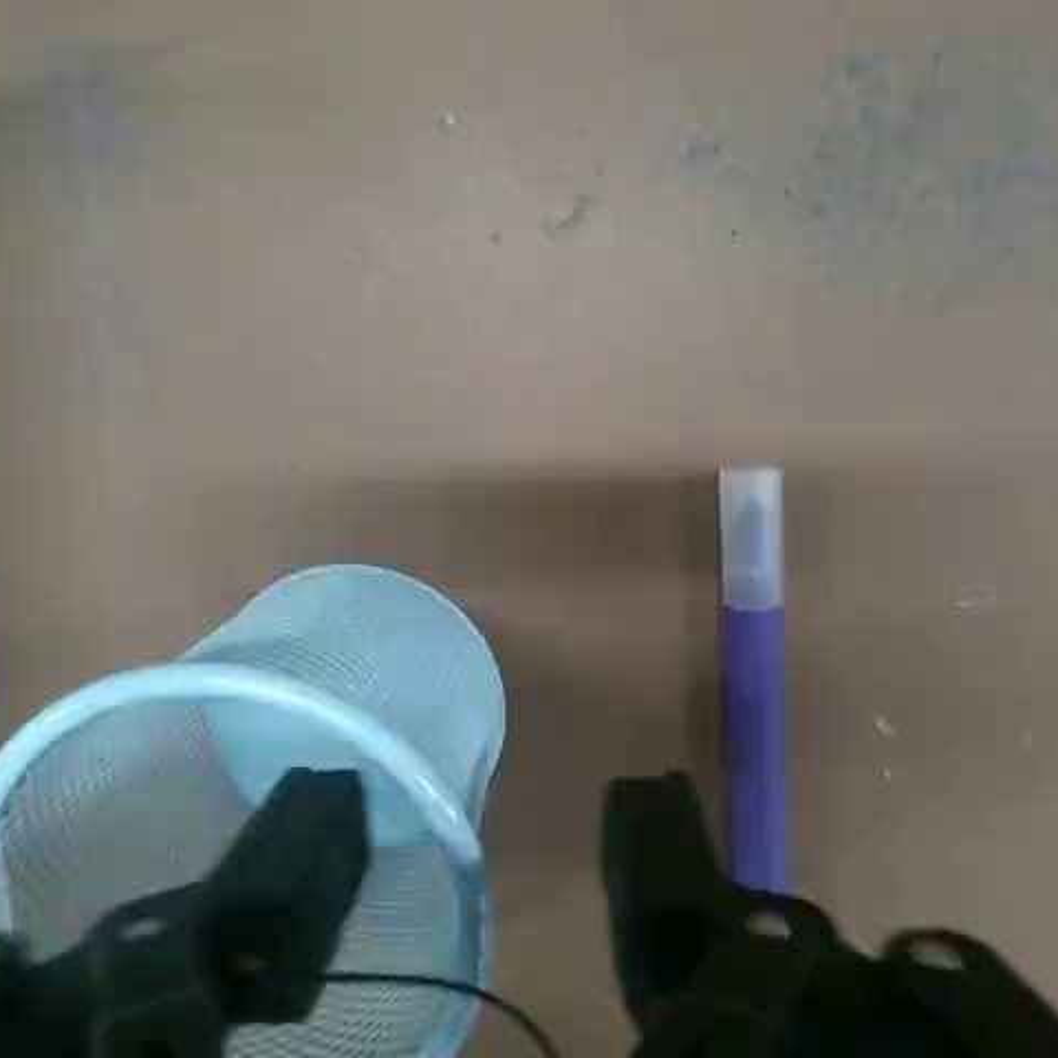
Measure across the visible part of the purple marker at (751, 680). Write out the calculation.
Actual size ≈ 1.6 cm
Endpoints: (721, 681), (784, 679)
Size in the image = √((784 − 721)² + (681 − 679)²) = 63 px
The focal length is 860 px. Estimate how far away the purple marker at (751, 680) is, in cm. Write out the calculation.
Distance from the camera = focal length × actual size / size in the image = 860 × 1.6 / 63 = 21.8 cm
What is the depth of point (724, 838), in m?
0.237
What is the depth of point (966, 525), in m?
0.222
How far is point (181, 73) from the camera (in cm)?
20.6
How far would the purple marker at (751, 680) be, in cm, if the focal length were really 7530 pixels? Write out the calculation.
Distance from the camera = focal length × actual size / size in the image = 7530 × 1.6 / 63 = 191.2 cm
